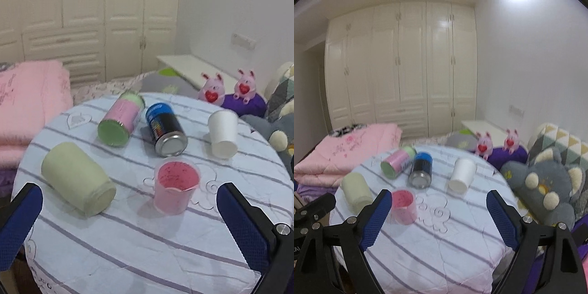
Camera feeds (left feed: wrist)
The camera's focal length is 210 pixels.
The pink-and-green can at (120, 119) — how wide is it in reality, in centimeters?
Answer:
6.2 cm
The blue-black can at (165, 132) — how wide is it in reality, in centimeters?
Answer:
5.7 cm
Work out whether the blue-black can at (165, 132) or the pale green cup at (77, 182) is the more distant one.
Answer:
the blue-black can
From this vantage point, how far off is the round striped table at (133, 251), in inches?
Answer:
9.6 in
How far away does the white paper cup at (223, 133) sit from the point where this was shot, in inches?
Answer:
15.1 in
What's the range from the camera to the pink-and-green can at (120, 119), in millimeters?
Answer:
405 mm
